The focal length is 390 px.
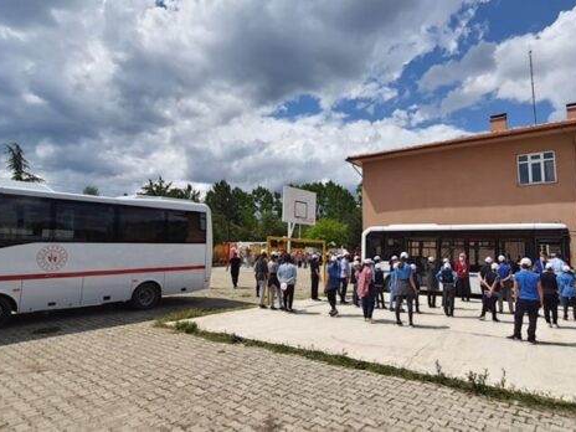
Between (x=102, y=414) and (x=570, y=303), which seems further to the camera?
(x=570, y=303)

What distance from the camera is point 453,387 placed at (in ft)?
16.2

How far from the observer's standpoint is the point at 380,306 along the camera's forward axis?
12.4 m

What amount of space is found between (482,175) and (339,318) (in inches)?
441

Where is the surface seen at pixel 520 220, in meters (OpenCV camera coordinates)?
(9.96, 0.19, 15.84)

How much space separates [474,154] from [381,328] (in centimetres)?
1209

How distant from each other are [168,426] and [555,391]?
4707 mm

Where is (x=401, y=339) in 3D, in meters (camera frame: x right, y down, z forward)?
(2.32, 2.50, 7.66)

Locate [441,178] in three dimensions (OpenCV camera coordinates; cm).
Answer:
(748, -183, 1823)

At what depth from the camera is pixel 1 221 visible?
876 cm

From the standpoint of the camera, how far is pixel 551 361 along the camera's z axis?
237 inches

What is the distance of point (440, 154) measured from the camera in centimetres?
1842

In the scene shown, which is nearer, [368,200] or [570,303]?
[570,303]

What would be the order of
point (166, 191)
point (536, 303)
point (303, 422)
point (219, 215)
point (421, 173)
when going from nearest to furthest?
point (303, 422) < point (536, 303) < point (421, 173) < point (166, 191) < point (219, 215)

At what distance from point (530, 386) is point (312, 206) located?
50.4 feet

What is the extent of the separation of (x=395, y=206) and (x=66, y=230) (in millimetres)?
14857

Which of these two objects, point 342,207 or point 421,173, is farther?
point 342,207

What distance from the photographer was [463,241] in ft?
45.8

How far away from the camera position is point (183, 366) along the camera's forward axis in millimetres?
6034

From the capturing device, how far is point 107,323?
9.63 meters

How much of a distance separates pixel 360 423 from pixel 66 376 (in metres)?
4.24

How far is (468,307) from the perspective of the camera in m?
12.0

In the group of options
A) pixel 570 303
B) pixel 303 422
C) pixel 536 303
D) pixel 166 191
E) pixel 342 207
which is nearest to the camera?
pixel 303 422
